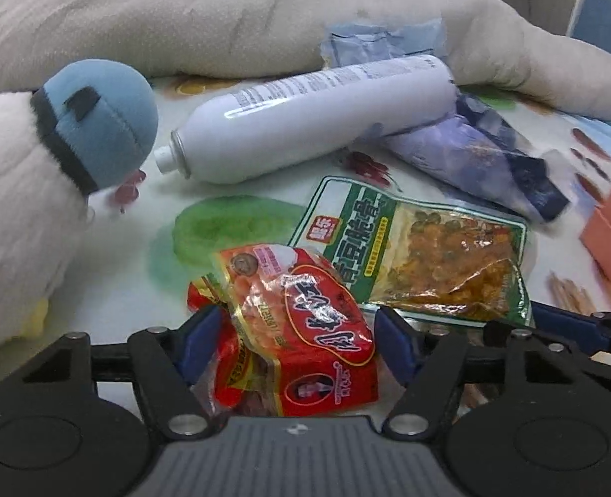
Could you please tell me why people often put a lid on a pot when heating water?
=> A lid keeps the heat in, so the water boils faster.
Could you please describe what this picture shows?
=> A black gripper is positioned around a shiny packet on a printed cloth, with another food packet, a can, a plush toy and other items nearby.
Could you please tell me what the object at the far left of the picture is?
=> A white and blue plush toy
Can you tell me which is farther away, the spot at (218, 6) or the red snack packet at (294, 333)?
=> The spot at (218, 6)
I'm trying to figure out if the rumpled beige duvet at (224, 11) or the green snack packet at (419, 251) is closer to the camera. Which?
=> The green snack packet
